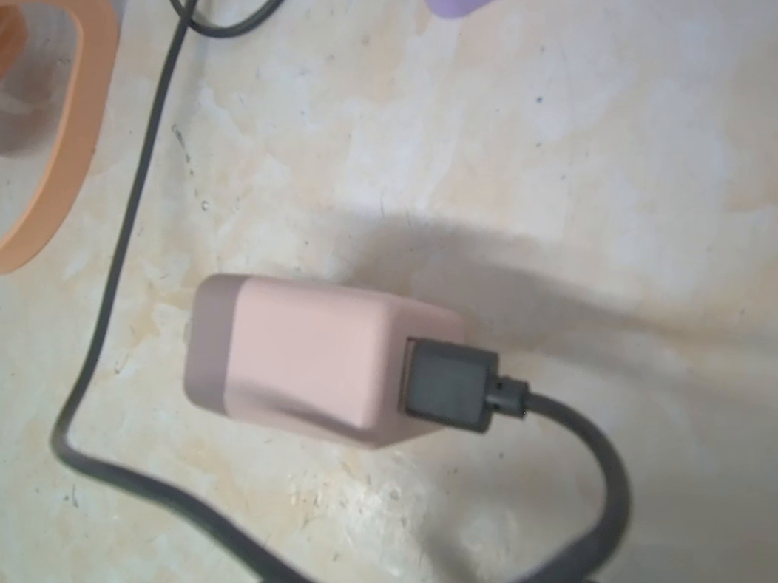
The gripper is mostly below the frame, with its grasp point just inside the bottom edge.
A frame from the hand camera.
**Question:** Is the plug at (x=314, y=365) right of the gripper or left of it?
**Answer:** Left

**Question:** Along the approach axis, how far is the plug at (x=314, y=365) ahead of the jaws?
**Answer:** 0.6 cm

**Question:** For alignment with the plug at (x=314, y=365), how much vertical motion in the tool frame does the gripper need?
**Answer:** Up by 4.2 cm

